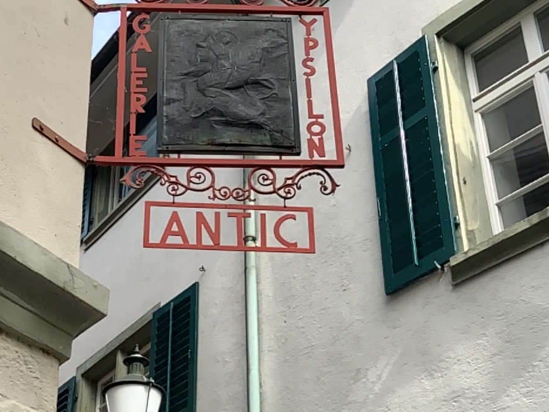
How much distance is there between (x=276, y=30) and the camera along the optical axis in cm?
298

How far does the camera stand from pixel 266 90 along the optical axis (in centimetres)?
281

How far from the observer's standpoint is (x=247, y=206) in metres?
2.61

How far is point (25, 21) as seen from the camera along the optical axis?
266 centimetres

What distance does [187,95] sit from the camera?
2.79m

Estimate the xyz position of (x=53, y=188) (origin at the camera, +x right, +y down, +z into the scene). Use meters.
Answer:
(-0.56, -0.05, 2.50)

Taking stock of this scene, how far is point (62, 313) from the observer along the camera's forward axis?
231cm

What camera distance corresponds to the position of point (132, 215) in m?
2.57

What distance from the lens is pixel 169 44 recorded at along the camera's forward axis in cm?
291

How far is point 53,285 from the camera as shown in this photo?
2275mm

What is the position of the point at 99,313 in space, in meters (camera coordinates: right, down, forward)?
(-0.42, 0.26, 2.37)
